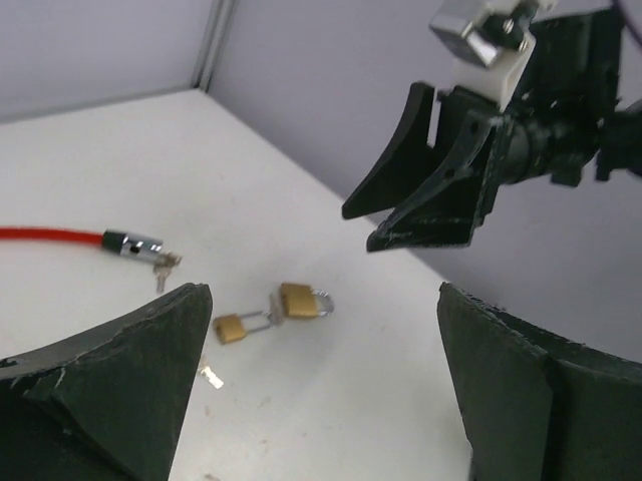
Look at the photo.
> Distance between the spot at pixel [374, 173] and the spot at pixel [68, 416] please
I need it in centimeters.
I'd say 28.1 cm.
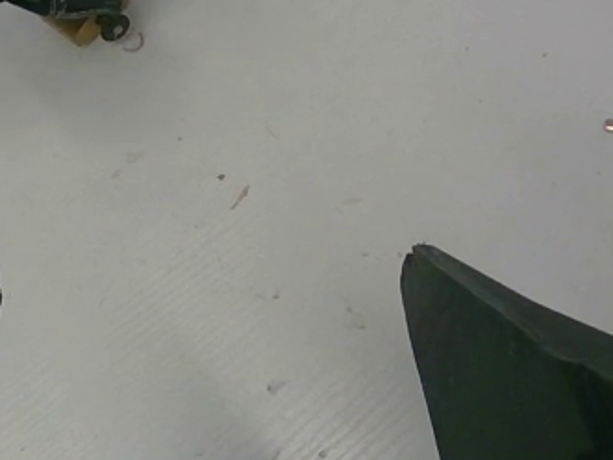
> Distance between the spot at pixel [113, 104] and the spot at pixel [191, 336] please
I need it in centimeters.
I'd say 14.6 cm.
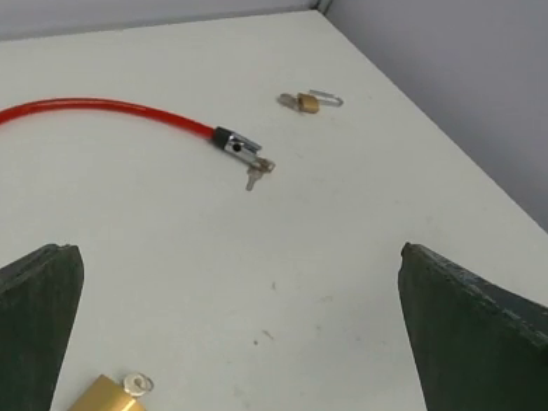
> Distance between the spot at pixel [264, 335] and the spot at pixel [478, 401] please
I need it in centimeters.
I'd say 43.5 cm.
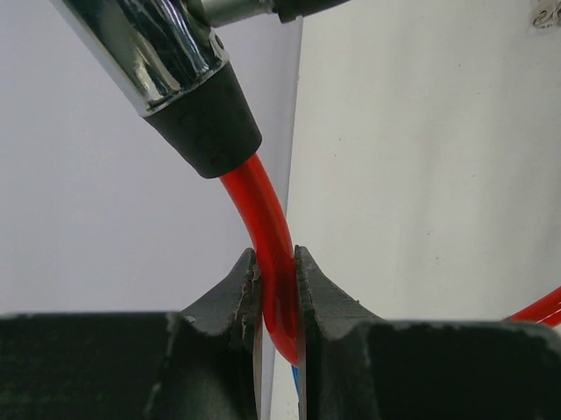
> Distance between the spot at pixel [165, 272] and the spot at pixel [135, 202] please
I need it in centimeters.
I'd say 12.3 cm.
